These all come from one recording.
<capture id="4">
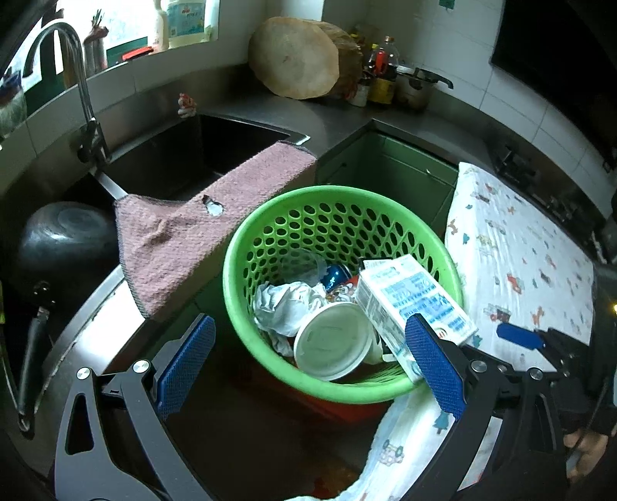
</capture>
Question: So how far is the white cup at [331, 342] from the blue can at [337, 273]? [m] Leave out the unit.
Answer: 0.146

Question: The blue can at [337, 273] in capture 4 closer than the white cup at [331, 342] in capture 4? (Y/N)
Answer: N.

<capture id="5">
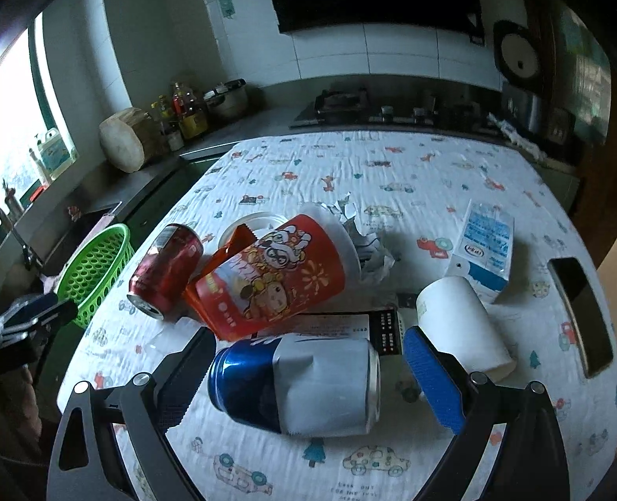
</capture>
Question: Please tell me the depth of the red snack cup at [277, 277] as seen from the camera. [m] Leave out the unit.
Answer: 0.168

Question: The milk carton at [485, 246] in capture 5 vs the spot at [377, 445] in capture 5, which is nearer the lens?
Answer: spot at [377, 445] in capture 5

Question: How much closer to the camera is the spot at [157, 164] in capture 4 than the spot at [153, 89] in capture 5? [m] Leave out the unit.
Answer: 0.298

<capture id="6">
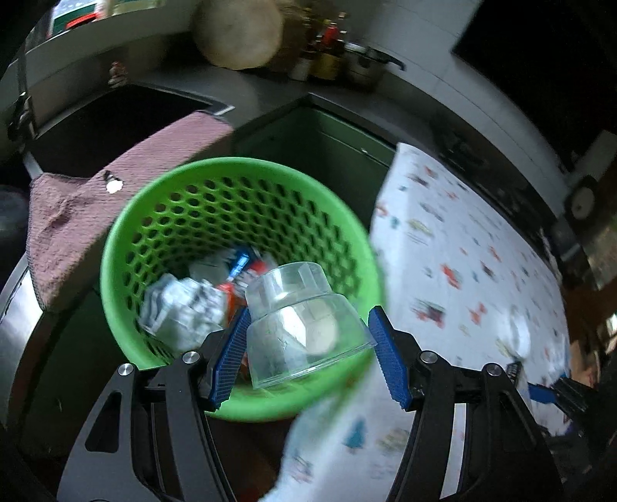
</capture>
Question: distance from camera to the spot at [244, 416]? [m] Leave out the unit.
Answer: 0.126

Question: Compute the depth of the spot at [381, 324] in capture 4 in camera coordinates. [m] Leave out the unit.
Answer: 0.197

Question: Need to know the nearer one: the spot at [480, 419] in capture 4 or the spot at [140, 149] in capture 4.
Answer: spot at [480, 419] in capture 4

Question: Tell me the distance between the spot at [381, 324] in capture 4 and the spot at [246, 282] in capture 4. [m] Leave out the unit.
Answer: 0.146

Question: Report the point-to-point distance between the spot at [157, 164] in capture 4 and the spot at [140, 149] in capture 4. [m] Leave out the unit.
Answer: 0.068

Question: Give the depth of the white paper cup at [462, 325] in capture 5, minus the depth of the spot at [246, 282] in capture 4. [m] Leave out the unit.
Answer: -0.118

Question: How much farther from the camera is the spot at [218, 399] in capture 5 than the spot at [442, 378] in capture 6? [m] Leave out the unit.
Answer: 0.071

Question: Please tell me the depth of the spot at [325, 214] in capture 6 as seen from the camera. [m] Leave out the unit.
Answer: 0.287

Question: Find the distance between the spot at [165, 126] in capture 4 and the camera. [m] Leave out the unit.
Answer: 0.495

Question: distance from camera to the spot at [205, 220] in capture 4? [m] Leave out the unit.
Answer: 0.293

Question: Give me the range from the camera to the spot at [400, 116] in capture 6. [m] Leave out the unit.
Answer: 0.757

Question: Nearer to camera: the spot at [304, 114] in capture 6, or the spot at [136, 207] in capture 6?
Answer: spot at [136, 207] in capture 6

